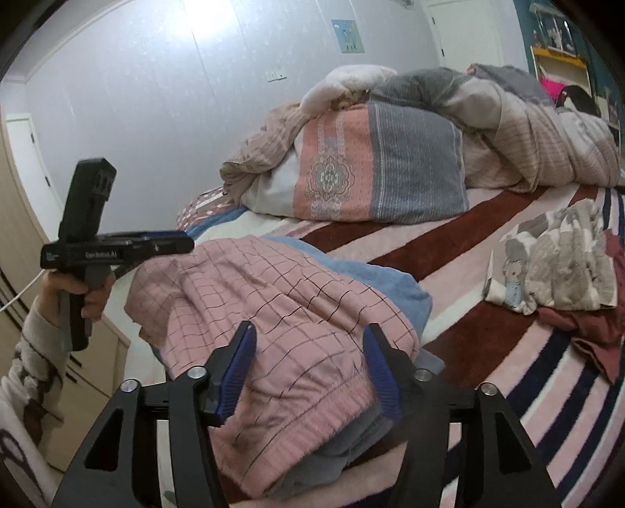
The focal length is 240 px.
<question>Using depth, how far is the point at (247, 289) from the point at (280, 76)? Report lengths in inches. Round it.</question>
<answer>84 in</answer>
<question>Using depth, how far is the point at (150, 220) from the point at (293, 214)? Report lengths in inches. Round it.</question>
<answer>71 in</answer>
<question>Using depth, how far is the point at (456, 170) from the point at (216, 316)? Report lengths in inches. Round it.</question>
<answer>18 in</answer>
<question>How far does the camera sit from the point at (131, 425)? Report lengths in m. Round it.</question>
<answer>0.04 m</answer>
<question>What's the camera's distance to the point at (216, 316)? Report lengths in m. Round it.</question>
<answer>0.17 m</answer>
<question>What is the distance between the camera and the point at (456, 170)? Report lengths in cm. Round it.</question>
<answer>37 cm</answer>
